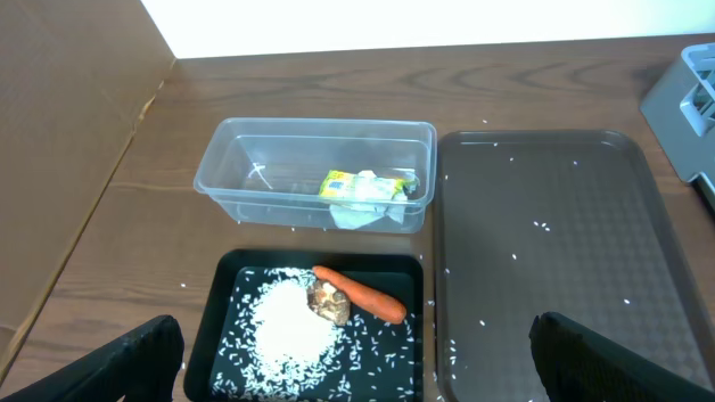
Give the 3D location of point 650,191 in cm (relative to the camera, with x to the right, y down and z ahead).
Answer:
(40.5, -1.3, 50.5)

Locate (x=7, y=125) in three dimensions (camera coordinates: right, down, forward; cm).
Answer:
(-47.2, -10.1, 49.4)

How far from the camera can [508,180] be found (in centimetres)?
54.8

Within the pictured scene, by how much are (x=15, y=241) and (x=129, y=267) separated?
5.69 inches

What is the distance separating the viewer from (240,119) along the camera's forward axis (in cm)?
55.3

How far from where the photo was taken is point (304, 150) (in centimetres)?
58.3

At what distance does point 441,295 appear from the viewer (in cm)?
47.0

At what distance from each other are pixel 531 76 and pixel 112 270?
76.3 centimetres

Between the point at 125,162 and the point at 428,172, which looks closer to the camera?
the point at 428,172

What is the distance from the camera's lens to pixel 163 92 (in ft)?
2.528

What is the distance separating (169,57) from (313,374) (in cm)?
73.4

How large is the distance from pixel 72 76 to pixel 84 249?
0.276 metres

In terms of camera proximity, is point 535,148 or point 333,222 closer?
point 333,222

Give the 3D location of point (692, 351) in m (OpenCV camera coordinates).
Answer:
(0.368, 0.165, 0.402)

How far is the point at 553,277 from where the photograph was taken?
0.463 meters

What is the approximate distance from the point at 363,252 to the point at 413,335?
0.130 meters

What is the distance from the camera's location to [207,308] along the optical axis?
0.471 meters

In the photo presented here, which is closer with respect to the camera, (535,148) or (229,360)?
(229,360)

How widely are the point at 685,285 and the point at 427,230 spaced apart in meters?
0.313

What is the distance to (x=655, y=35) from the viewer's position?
0.676 metres

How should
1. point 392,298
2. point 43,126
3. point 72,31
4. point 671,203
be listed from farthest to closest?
1. point 72,31
2. point 43,126
3. point 671,203
4. point 392,298

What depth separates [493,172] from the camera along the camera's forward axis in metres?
0.559

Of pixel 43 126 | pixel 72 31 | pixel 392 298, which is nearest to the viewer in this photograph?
pixel 392 298
